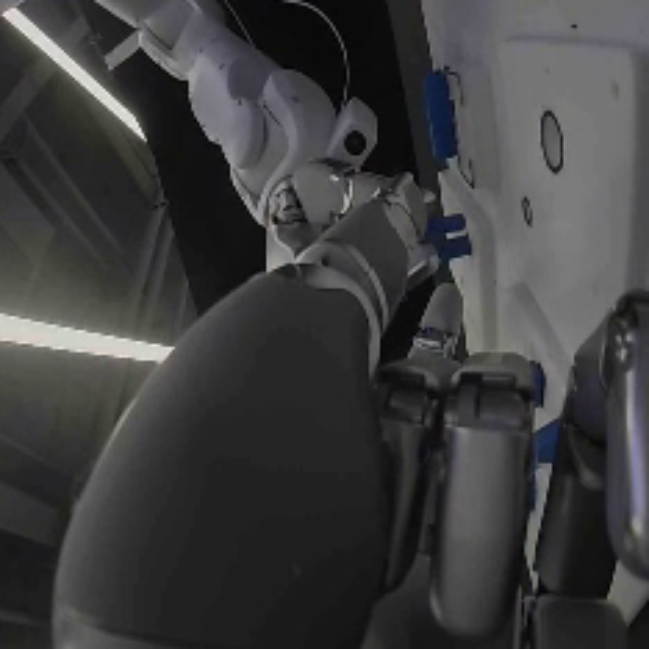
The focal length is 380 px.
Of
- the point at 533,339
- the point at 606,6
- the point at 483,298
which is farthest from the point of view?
the point at 483,298

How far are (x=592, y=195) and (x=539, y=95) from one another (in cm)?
4.7

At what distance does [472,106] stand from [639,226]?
0.498 feet

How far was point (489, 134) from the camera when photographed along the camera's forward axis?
0.714 ft

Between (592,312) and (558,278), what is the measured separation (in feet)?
0.101

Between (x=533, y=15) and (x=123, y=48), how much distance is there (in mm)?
1626

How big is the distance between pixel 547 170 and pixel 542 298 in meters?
0.059

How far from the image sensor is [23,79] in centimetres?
195.6

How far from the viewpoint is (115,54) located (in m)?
1.227

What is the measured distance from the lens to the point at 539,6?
11.9 cm

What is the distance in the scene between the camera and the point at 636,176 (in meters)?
0.082

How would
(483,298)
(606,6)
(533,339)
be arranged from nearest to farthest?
1. (606,6)
2. (533,339)
3. (483,298)

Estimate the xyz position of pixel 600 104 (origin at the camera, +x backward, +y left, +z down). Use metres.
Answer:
(-0.090, -0.086, -0.054)

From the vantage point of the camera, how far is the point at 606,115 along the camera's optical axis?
89 millimetres

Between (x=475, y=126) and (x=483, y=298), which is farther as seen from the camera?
(x=483, y=298)

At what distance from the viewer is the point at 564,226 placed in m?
0.137

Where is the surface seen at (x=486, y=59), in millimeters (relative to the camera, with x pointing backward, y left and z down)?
(-197, -101, -131)

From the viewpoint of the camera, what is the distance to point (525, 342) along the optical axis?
0.714 feet

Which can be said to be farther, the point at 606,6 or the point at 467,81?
the point at 467,81

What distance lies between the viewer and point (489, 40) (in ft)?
0.598

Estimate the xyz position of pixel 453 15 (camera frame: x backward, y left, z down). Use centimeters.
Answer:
(-23.6, -9.8, -18.6)

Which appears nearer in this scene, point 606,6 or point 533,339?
point 606,6

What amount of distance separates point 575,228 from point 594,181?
25mm
